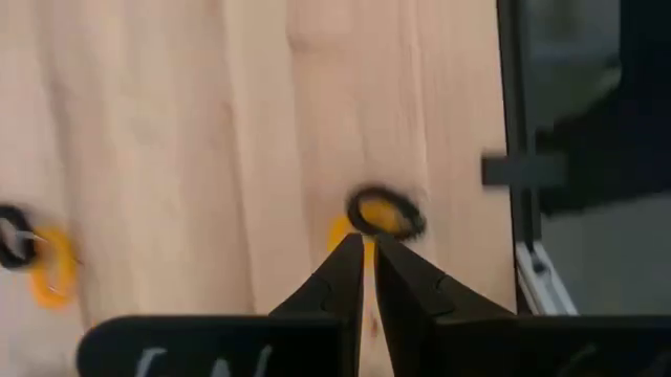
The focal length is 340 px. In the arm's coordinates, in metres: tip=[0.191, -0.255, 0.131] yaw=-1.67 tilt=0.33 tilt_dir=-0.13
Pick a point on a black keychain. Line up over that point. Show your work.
Black keychain: at (19, 260)
Going straight down, the gripper lands at: (351, 213)
Gap right in the image ≈ -0.250 m
Gap up in the image ≈ -0.035 m
Image right, in the arm's axes = (cos(yaw), sin(yaw)) = (cos(-1.67), sin(-1.67)) = (-0.099, -0.995)
Image up, in the arm's axes = (-sin(yaw), cos(yaw)) = (0.995, -0.099)
Move = gap right * image right + gap up * image up = -0.250 * (-0.099, -0.995) + (-0.035) * (0.995, -0.099) = (-0.010, 0.252) m
Target = tip + move = (0.191, -0.255) + (-0.010, 0.252) = (0.181, -0.003) m
Distance to move = sqrt((-0.010)^2 + 0.252^2) = 0.252 m
Lined up to begin with (within 0.02 m)? 0.252 >= 0.02, so no
